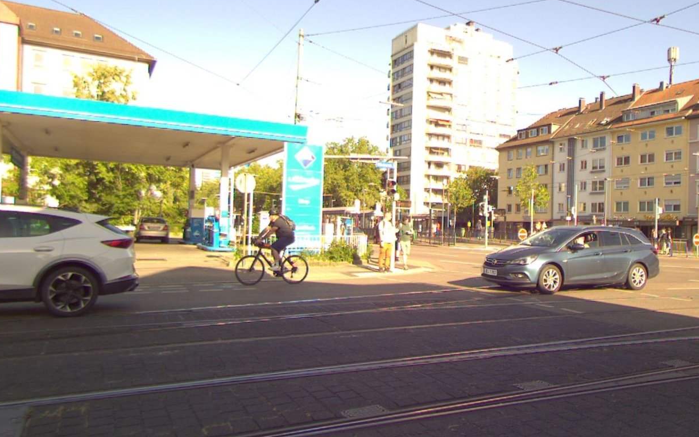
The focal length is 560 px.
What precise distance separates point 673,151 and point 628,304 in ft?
200

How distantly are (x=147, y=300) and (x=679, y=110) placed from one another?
6476 cm

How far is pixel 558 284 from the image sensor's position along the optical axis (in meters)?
11.7

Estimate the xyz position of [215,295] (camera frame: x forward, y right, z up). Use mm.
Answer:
(10363, -2343, -1319)

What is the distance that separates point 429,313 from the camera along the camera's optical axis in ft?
27.3

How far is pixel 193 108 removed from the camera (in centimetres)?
2217

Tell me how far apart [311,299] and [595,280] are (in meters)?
8.03

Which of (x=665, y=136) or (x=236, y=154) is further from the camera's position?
(x=665, y=136)

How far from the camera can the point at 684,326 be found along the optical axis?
734cm

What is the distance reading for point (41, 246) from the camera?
8.22 metres

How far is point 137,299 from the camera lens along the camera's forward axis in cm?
986

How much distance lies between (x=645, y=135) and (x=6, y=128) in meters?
63.1

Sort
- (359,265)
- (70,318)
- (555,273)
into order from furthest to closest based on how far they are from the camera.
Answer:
(359,265) → (555,273) → (70,318)

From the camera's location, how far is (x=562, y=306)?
29.6 feet

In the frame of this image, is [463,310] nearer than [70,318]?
No

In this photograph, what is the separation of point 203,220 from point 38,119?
7.53 meters

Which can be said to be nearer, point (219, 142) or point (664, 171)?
point (219, 142)

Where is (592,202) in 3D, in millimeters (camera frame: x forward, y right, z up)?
(72516, 32915, 2050)

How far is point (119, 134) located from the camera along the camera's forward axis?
26092 millimetres

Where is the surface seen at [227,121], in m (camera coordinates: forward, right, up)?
(22.70, -4.71, 3.65)

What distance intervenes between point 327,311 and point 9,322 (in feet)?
13.1

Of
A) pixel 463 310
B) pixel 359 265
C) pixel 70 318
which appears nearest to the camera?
pixel 70 318

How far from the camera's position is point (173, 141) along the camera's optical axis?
27797 millimetres
